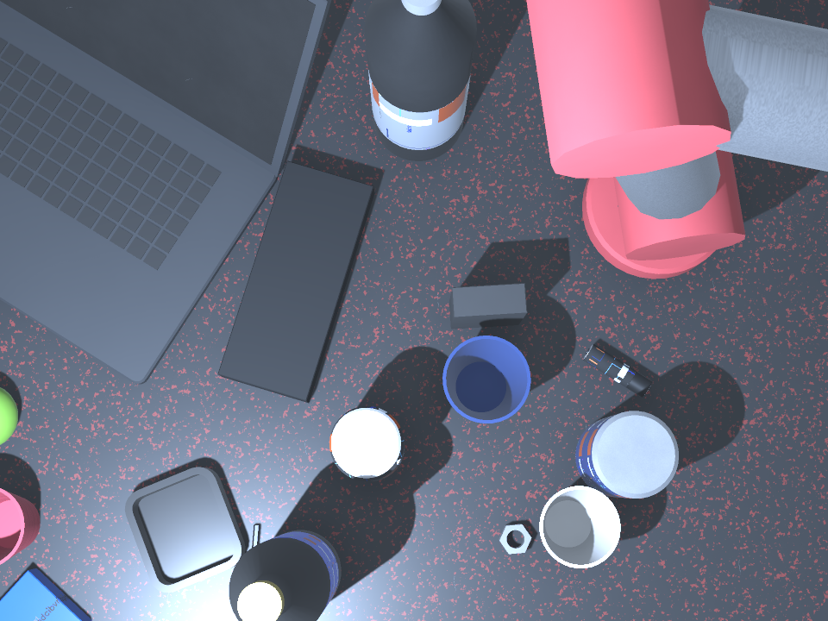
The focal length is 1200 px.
please estimate depth for the can @ [627, 455]
[A] 157 cm [B] 101 cm [C] 243 cm
-> B
What's the depth of the tray @ [185, 529] in this frame?
[A] 111 cm [B] 206 cm
-> A
Depth estimate for point [14, 522], please.
[A] 23 cm [B] 51 cm [C] 242 cm [D] 111 cm
-> D
